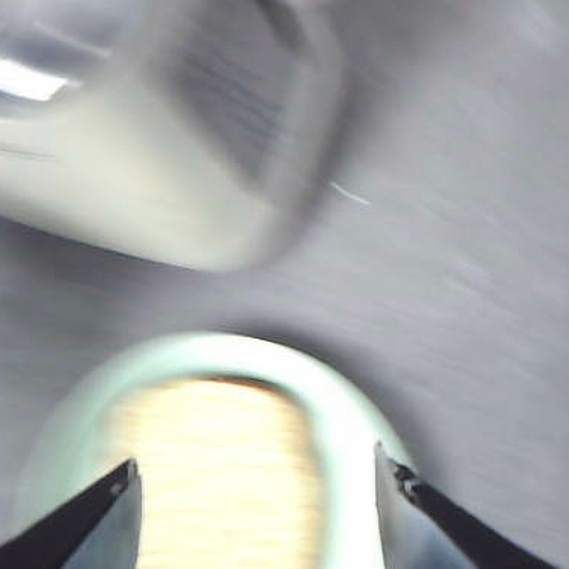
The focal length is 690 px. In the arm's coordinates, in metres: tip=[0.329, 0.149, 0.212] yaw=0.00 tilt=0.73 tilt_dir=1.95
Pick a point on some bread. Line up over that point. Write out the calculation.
Bread: pixel (220, 514)
Spot straight below the gripper: (397, 524)
Offset right in the image ~ -0.086 m
Offset up in the image ~ 0.005 m
Image right, in the arm's axes = (cos(yaw), sin(yaw)) = (cos(0.00), sin(0.00)) = (1.000, 0.000)
Image up, in the arm's axes = (-sin(yaw), cos(yaw)) = (0.000, 1.000)
Move = offset right * image right + offset up * image up = -0.086 * (1.000, 0.000) + 0.005 * (0.000, 1.000) = (-0.086, 0.005) m
Goal = tip + move = (0.329, 0.149) + (-0.086, 0.005) = (0.243, 0.154) m
Length of the move = sqrt((-0.086)**2 + 0.005**2) = 0.086 m
Lined up before the move (within 0.02 m)? 0.086 >= 0.02, so no
